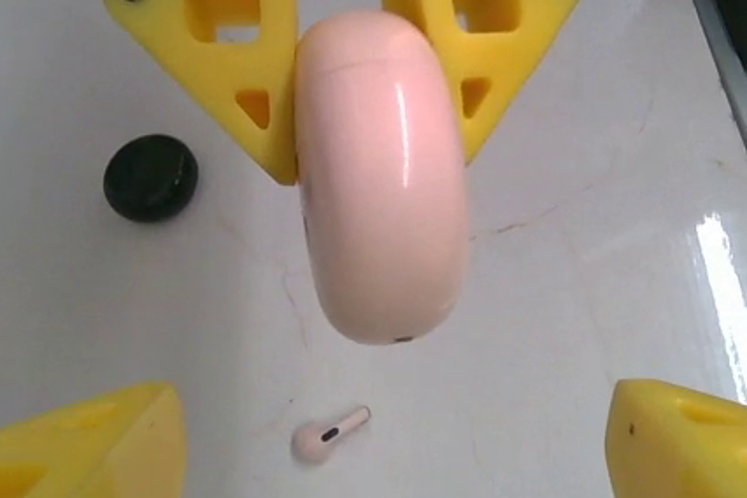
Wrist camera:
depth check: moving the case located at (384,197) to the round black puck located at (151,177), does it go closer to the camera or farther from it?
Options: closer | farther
farther
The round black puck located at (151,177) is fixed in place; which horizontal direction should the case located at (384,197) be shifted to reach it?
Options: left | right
left
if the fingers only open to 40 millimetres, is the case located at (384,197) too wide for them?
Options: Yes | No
No
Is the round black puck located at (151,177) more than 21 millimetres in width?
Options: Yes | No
Yes
